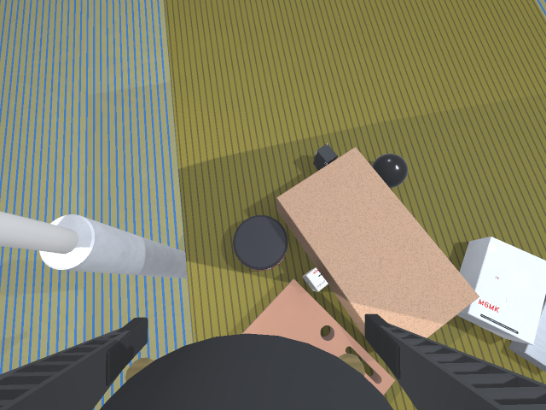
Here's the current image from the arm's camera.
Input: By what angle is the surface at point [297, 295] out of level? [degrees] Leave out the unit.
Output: 0
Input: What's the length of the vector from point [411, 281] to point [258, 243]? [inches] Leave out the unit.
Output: 8.6
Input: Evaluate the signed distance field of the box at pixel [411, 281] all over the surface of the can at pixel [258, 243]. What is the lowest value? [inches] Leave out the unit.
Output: 0.4
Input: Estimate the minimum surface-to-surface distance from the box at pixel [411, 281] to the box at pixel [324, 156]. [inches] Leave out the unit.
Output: 0.3
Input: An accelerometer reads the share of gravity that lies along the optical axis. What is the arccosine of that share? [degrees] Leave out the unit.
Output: 16
